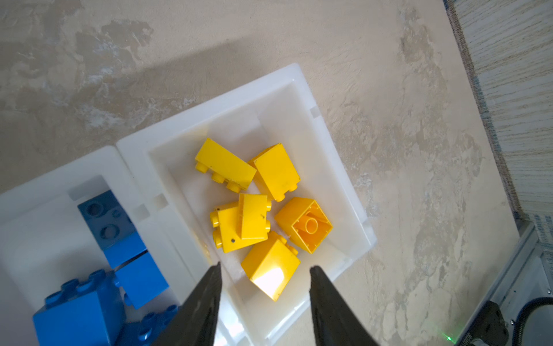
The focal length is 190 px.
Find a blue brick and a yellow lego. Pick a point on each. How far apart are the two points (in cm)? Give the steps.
Blue brick: pixel (140, 279), depth ≈ 14.6 cm
Yellow lego: pixel (216, 159), depth ≈ 15.5 cm
Gap in the image plane ≈ 10.1 cm
Depth gap = 15.5 - 14.6 = 0.9 cm
Distance = sqrt(gap in the image plane^2 + depth gap^2) = sqrt(10.1^2 + 0.9^2) = 10.1 cm
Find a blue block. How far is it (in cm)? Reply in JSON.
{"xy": [81, 317], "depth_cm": 12.0}
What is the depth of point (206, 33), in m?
0.192
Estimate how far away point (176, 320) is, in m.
0.063
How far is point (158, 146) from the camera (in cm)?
10.3
